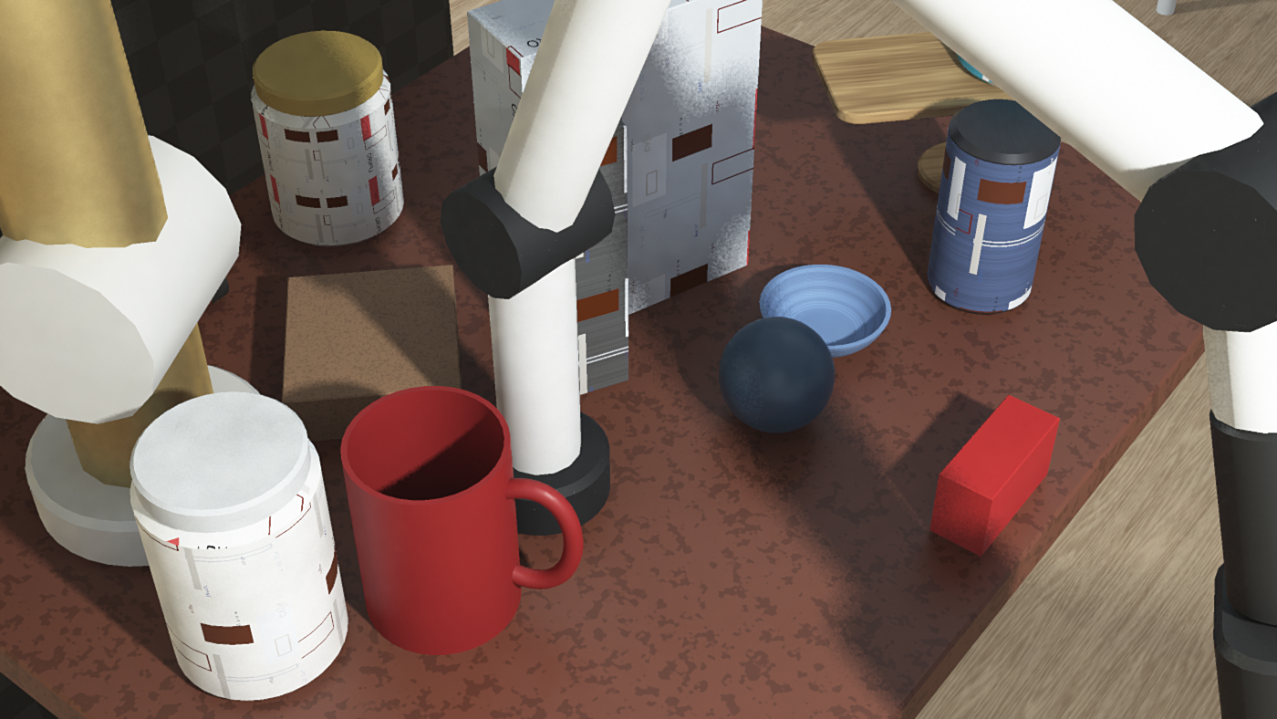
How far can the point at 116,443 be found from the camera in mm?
878

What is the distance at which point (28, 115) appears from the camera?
2.440ft

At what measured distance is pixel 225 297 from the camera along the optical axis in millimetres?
1072

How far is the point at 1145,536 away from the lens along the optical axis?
6.098ft

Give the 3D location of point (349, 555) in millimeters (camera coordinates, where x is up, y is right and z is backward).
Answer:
(-106, -156, -910)

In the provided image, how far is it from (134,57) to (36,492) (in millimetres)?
493

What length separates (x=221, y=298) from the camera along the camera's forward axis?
3.515ft

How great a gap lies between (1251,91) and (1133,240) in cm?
155.8

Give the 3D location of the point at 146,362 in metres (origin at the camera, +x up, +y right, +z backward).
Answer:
(-0.002, -0.235, -0.806)

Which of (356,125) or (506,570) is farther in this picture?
(356,125)

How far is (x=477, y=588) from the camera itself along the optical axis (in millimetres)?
836

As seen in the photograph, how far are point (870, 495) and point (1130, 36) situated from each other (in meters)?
0.44

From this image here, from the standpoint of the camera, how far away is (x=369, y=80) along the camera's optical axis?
1.05 meters

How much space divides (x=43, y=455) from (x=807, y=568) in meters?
0.42

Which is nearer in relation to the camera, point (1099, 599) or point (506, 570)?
point (506, 570)

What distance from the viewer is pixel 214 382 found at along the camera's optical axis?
0.96m
